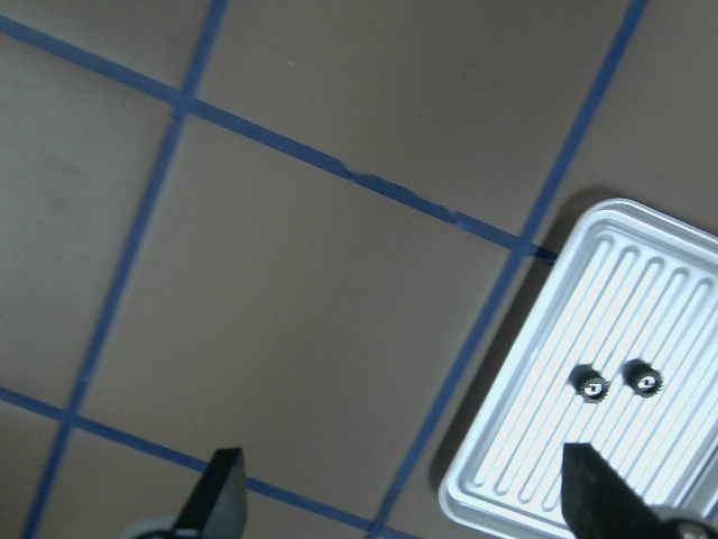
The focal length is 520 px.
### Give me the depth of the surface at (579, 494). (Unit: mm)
roughly 134mm

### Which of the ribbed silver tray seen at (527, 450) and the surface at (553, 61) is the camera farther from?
the ribbed silver tray seen at (527, 450)

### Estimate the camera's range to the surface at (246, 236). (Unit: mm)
roughly 347mm

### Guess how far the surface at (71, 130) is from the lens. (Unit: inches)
roughly 13.0in

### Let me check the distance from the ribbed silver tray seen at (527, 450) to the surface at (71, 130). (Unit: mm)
roughly 383mm

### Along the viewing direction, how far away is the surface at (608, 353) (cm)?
roughly 36.9cm

